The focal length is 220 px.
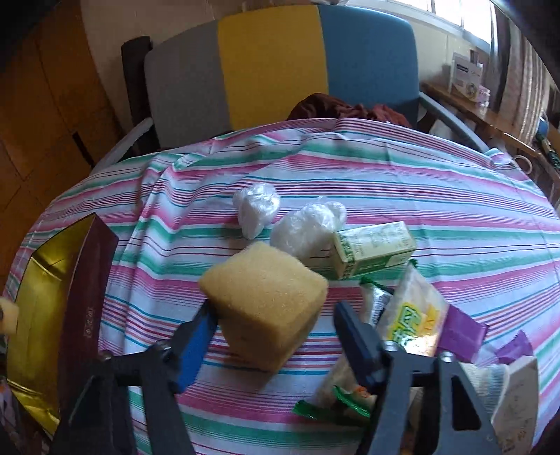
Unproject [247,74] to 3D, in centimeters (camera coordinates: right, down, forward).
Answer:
(-10.1, -61.5, 59.5)

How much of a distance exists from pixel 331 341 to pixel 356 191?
172 mm

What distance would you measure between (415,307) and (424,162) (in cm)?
26.9

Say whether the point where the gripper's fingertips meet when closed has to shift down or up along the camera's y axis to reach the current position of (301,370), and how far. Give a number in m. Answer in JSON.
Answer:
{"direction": "down", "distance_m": 0.055}

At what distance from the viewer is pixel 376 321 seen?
0.13 meters

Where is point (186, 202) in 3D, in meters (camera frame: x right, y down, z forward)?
(-0.118, -0.055, 0.264)

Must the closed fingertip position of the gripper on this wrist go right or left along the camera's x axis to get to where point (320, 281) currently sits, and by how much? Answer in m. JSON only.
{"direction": "right", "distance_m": 0.020}

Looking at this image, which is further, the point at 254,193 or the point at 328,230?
the point at 254,193

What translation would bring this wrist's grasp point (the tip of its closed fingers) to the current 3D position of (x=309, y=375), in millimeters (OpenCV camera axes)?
(23, 58, 4)

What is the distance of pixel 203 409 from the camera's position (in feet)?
0.39

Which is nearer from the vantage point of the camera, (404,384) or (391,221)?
(404,384)

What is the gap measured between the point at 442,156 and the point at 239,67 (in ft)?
2.35

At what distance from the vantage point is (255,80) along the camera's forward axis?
609mm

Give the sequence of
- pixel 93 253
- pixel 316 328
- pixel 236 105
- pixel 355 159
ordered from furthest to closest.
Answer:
pixel 236 105 → pixel 355 159 → pixel 93 253 → pixel 316 328

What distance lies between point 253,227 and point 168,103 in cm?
88.0

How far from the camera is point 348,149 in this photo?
10.46 inches

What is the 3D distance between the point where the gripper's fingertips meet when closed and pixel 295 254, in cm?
5.7

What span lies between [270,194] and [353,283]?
0.11m

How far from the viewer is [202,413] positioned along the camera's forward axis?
11.8cm

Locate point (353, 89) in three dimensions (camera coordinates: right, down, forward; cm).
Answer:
(27.9, -55.4, 58.7)

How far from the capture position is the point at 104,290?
0.19 metres

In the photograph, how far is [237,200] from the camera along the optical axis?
0.21 metres

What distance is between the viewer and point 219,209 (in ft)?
0.79

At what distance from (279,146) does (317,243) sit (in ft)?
0.57

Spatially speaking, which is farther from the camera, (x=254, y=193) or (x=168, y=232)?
(x=168, y=232)

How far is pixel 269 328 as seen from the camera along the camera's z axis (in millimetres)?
86

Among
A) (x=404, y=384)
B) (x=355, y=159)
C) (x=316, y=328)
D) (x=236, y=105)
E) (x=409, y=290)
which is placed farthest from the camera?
(x=236, y=105)
